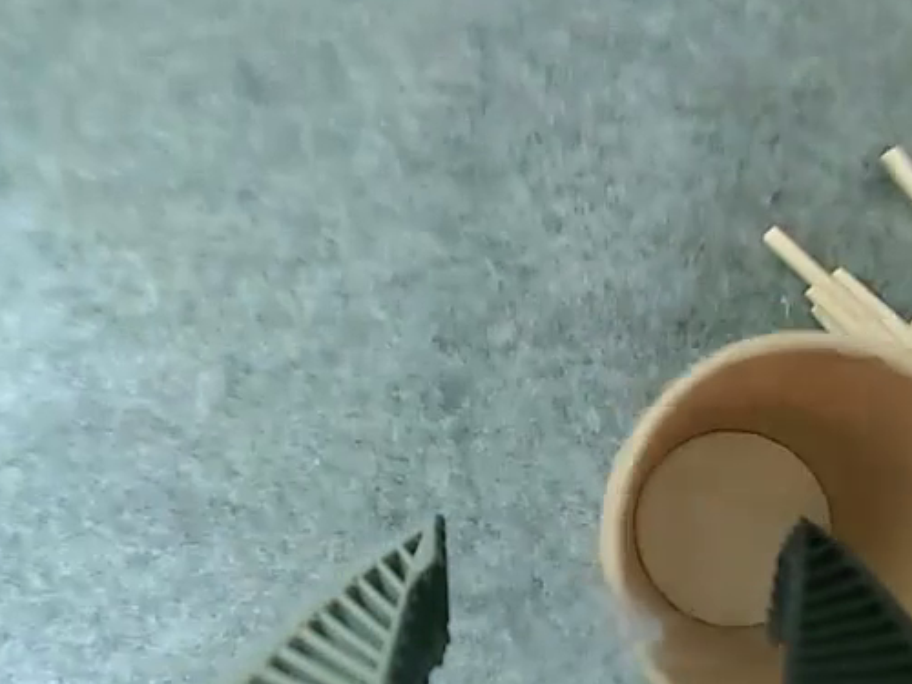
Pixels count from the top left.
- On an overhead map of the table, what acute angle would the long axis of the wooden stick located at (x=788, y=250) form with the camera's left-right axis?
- 50°
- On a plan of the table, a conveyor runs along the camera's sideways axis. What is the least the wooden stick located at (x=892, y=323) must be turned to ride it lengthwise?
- 50°
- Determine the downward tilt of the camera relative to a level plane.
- 76°
